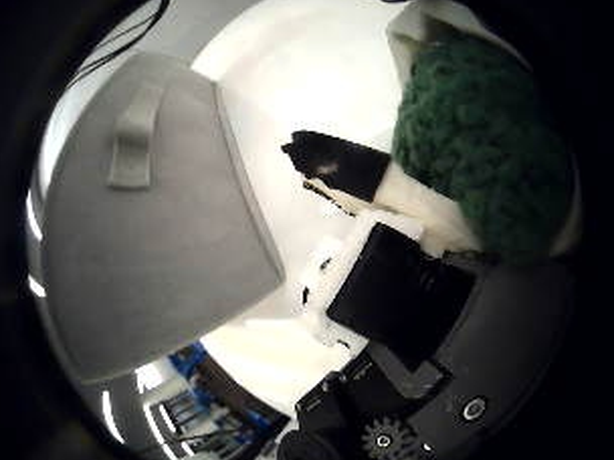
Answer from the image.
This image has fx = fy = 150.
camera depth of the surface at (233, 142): 132 millimeters
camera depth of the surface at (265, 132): 117 millimeters
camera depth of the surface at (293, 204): 110 millimeters
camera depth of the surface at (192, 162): 85 millimeters
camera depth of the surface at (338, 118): 88 millimeters
